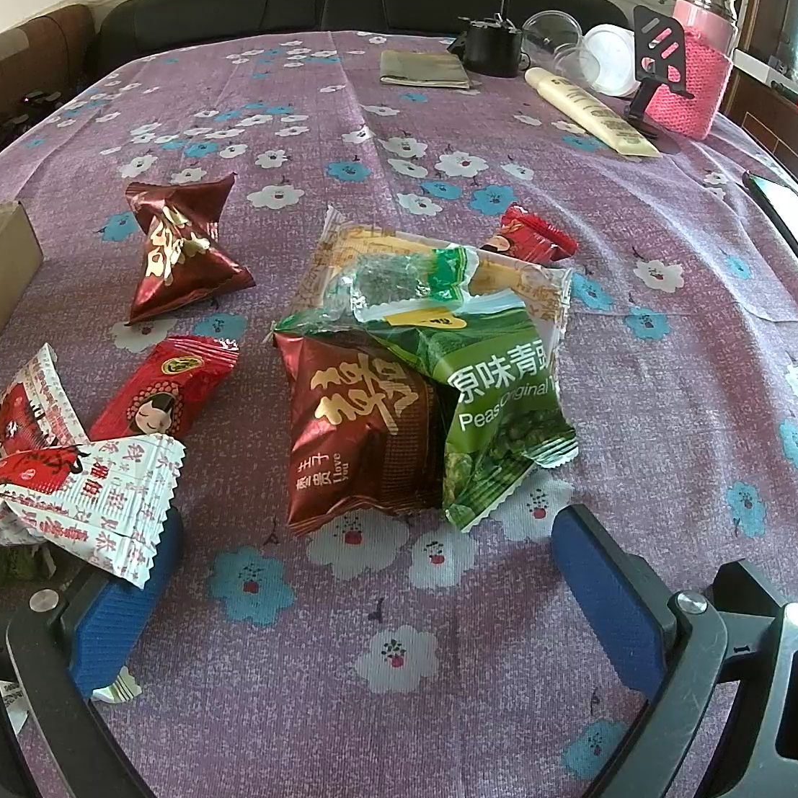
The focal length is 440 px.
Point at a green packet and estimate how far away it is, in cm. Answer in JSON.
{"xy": [484, 347], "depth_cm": 10.1}
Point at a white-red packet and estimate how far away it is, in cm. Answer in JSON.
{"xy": [96, 499], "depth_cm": 8.3}
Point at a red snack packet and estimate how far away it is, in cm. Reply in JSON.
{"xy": [168, 389], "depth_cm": 11.7}
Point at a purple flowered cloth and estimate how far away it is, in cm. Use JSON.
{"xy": [376, 662], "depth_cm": 9.2}
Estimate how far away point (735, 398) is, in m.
0.135
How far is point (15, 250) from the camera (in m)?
0.156
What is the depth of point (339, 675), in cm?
9.0
